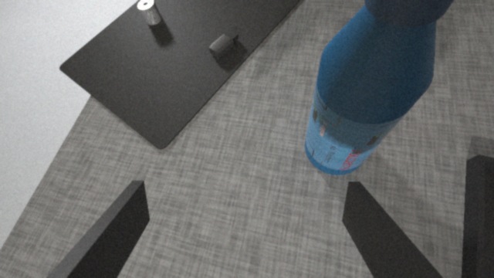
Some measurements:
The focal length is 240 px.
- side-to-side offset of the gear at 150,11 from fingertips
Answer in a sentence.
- Seen from the wrist camera, the gear at 150,11 is offset from the fingertips by 12.6 cm left.
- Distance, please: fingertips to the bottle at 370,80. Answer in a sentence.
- Measured from the fingertips, the bottle at 370,80 is 8.1 cm away.
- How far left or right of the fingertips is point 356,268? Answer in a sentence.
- I need to move sideways to line up with point 356,268, and the move is 8.4 cm right.
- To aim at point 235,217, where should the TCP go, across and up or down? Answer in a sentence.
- Relative to where the gripper currently aims, point 235,217 lies 1.0 cm left and 6.6 cm down.
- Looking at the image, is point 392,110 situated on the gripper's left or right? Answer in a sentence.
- Horizontally, point 392,110 is offset from the gripper to the right.
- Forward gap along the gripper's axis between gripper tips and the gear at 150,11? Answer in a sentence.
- For the fingertips to be even with the gear at 150,11, the arm must advance 25.0 cm.
